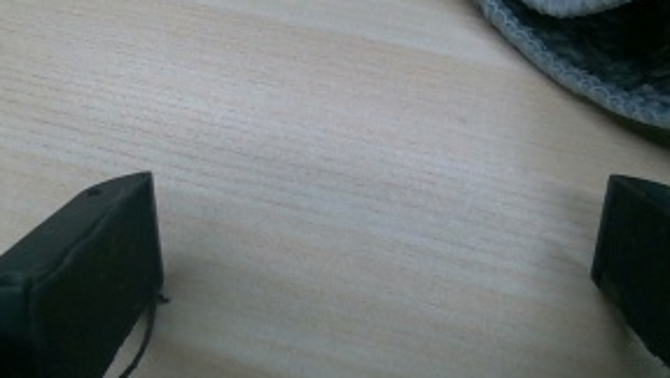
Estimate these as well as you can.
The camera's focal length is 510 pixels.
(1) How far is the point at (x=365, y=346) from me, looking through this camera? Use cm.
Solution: roughly 9.5 cm
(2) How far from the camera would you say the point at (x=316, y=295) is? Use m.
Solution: roughly 0.099 m
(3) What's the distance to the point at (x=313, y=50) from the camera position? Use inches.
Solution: roughly 5.0 in
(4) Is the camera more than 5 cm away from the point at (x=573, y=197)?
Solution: yep
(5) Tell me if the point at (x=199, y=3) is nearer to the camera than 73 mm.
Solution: nope
